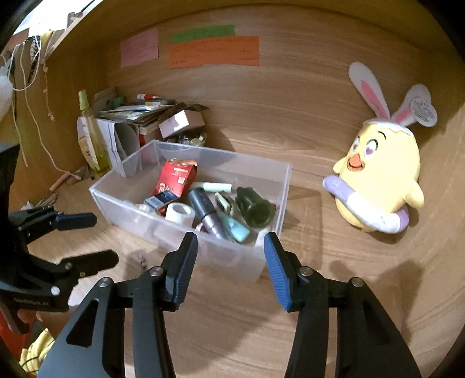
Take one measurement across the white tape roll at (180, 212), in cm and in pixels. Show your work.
Physical size ~ 4.0 cm
Edges: (166, 209), (194, 218)
Size in the image = sqrt((194 - 166)**2 + (218 - 209)**2) = 29 px
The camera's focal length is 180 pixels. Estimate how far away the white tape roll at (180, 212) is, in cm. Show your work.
Distance = focal length * physical size / size in the image = 180 * 4.0 / 29 = 24.8 cm
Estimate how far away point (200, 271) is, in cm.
20.6
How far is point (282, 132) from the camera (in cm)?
33.9
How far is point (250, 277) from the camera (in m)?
0.190
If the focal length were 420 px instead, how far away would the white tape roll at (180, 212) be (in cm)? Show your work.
Distance = focal length * physical size / size in the image = 420 * 4.0 / 29 = 57.9 cm
